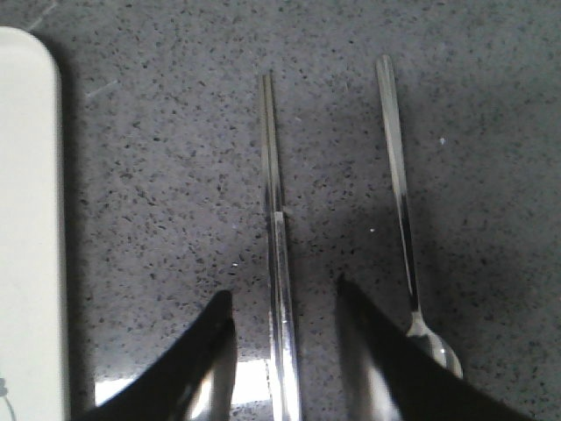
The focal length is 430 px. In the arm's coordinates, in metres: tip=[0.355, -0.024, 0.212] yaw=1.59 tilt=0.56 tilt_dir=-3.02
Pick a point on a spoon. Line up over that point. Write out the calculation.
Spoon: pixel (419, 333)
Where the gripper would land: (300, 303)
Gap right in the picture ≈ 0.056 m
Gap up in the picture ≈ -0.015 m
Picture right, in the arm's axes = (cos(yaw), sin(yaw)) = (cos(1.59), sin(1.59)) = (-0.019, 1.000)
Picture up, in the arm's axes = (-sin(yaw), cos(yaw)) = (-1.000, -0.019)
Move = gap right × picture right + gap up × picture up = 0.056 × (-0.019, 1.000) + (-0.015) × (-1.000, -0.019) = (0.014, 0.056) m
Goal = tip + move = (0.355, -0.024) + (0.014, 0.056) = (0.369, 0.032) m
Distance to move = √(0.014² + 0.056²) = 0.058 m
Lined up before moving (within 0.02 m)? 0.058 ≥ 0.02, so no
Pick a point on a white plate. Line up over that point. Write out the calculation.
White plate: pixel (31, 256)
Where the gripper would land: (300, 303)
Gap right in the picture ≈ -0.138 m
Gap up in the picture ≈ 0.027 m
Picture right, in the arm's axes = (cos(yaw), sin(yaw)) = (cos(1.59), sin(1.59)) = (-0.019, 1.000)
Picture up, in the arm's axes = (-sin(yaw), cos(yaw)) = (-1.000, -0.019)
Move = gap right × picture right + gap up × picture up = -0.138 × (-0.019, 1.000) + 0.027 × (-1.000, -0.019) = (-0.024, -0.139) m
Goal = tip + move = (0.355, -0.024) + (-0.024, -0.139) = (0.331, -0.163) m
Distance to move = √((-0.024)² + (-0.139)²) = 0.141 m
Lined up before moving (within 0.02 m)? 0.141 ≥ 0.02, so no
